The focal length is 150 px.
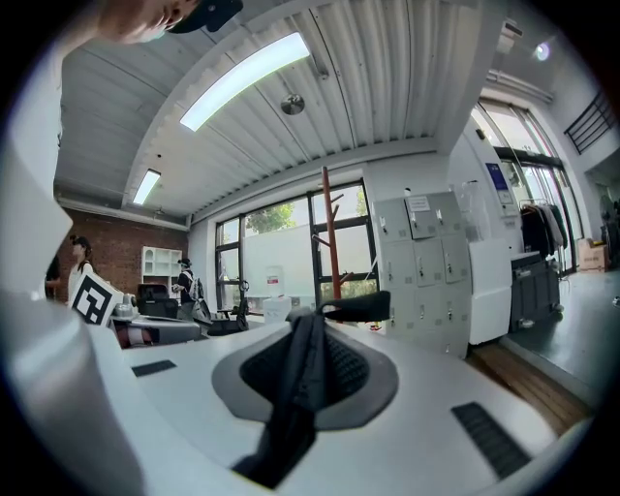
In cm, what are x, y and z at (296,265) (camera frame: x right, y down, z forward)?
(-26.8, 28.3, 249.2)

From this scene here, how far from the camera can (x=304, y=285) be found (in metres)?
2.401

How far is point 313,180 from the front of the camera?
2.193 m

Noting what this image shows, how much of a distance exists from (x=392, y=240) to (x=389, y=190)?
933mm

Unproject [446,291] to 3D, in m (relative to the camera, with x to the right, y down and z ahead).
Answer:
(1.253, 0.390, 1.061)

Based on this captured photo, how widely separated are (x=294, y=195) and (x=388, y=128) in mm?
1853

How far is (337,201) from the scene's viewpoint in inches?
92.81

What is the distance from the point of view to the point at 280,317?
69.75 inches

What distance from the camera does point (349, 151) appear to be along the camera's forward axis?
1.918 metres

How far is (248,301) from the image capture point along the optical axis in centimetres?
283.6

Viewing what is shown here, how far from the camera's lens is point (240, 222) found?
303.9 cm

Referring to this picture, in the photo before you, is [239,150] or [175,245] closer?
[239,150]

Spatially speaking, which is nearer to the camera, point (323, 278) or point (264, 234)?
point (323, 278)

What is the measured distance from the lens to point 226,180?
2308 millimetres

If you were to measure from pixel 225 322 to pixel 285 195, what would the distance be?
2.291 metres

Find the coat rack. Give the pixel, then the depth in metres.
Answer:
[330, 238], 0.641 metres

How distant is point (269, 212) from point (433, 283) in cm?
284.9

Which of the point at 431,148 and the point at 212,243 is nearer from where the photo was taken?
the point at 431,148
